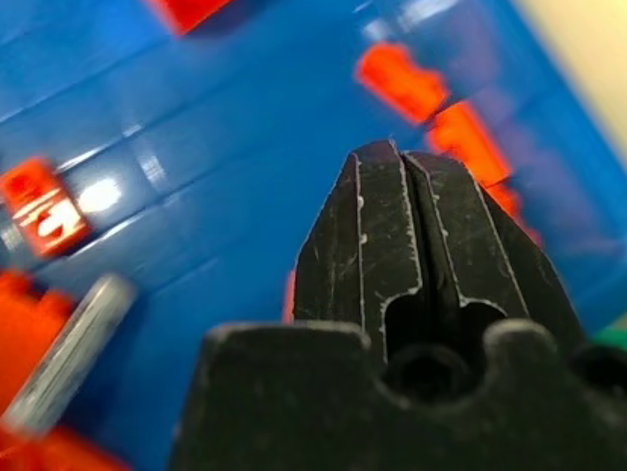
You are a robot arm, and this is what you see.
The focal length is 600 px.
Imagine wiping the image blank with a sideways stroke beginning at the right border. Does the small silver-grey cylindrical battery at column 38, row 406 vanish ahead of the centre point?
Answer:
No
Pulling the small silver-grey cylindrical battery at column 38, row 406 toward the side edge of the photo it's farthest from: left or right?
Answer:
Right
